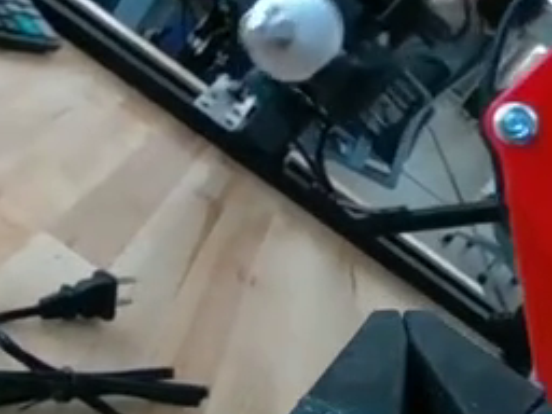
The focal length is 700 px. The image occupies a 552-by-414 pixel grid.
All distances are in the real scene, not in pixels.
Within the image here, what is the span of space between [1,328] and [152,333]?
0.303 ft

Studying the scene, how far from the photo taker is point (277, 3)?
0.46 metres

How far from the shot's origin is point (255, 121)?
2.462ft

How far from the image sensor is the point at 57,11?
0.74 meters

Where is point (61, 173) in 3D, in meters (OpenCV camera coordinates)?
(-0.149, -0.023, 0.508)

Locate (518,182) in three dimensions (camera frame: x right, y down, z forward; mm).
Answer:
(56, -6, 155)

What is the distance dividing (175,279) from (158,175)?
0.466ft

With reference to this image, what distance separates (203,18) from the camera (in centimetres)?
249.8

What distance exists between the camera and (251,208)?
67.2 cm

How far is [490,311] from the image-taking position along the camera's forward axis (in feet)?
2.73

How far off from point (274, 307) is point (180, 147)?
0.22 meters

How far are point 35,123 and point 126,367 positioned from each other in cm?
24.2

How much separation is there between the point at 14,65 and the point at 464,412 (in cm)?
60.6

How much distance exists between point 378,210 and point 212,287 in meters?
0.33

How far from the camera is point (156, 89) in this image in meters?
0.75

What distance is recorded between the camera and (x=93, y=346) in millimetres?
382

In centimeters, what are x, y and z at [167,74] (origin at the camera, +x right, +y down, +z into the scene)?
(-11.8, -14.6, 79.1)

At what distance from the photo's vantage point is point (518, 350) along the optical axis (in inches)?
30.31
